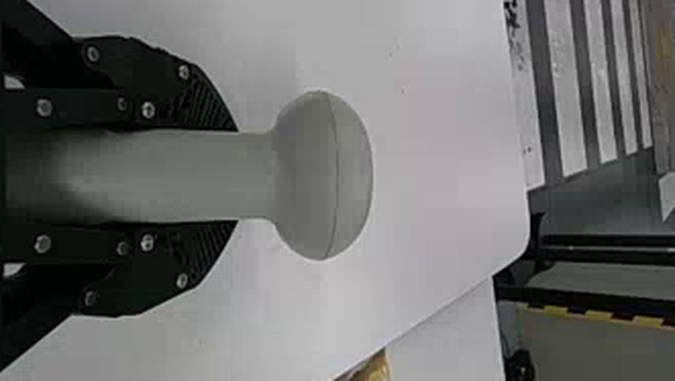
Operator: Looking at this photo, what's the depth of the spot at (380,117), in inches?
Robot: Around 12.8in.
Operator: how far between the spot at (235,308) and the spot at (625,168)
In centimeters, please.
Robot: Around 466.6cm.
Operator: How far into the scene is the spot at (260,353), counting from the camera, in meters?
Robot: Around 0.249m.
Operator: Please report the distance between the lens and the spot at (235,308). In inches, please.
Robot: Around 9.4in.
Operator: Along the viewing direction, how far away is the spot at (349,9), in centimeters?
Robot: Around 30.7cm.
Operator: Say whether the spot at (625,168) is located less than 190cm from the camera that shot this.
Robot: No.
